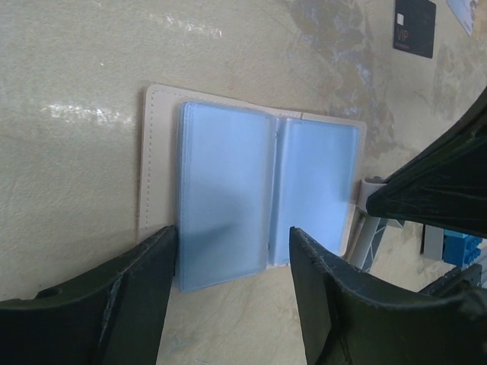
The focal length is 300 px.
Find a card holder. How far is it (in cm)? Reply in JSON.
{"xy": [261, 174], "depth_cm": 17.2}
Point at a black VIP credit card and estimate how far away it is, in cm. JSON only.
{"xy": [415, 14], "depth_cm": 28.2}
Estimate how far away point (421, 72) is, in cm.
30.5
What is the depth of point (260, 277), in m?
0.198
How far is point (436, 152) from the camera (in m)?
0.172
